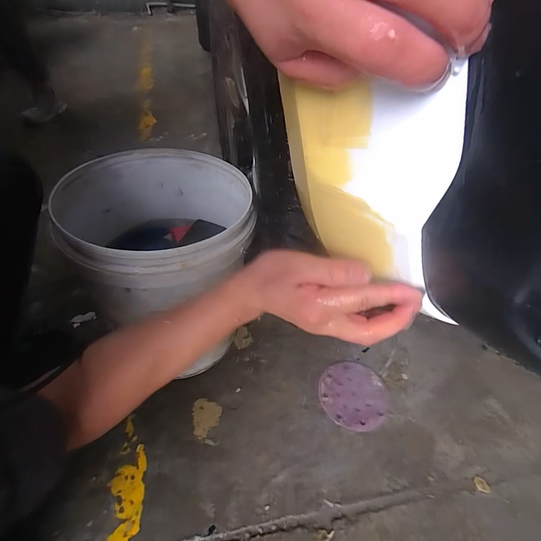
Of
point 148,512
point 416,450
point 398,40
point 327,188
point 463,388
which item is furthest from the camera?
point 463,388

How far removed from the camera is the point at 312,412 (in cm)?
62.8

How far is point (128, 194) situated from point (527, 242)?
0.653 metres

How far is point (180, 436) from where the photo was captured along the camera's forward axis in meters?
0.582

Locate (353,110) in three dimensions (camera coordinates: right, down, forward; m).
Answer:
(0.053, -0.104, 0.202)

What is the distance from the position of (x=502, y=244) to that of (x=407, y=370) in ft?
1.979

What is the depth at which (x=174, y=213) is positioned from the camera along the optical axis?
0.689 metres

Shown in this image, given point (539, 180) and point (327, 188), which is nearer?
point (539, 180)

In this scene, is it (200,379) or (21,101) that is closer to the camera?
(200,379)

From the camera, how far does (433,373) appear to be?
703mm

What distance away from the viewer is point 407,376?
2.286 feet

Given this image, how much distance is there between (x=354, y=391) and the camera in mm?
669

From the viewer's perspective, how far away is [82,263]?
0.399m

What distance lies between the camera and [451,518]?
527mm

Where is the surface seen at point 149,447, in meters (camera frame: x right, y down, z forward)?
(-0.223, 0.324, 0.563)

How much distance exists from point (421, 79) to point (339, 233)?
127mm

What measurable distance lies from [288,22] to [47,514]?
2.303 ft

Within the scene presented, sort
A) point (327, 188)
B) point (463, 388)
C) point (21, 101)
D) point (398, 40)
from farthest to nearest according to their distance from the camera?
point (21, 101) > point (463, 388) > point (327, 188) > point (398, 40)

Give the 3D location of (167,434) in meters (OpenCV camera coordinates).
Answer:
(-0.194, 0.310, 0.582)

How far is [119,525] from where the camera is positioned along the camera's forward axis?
1.596ft

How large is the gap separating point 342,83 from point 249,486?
60.2 cm

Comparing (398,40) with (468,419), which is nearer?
(398,40)
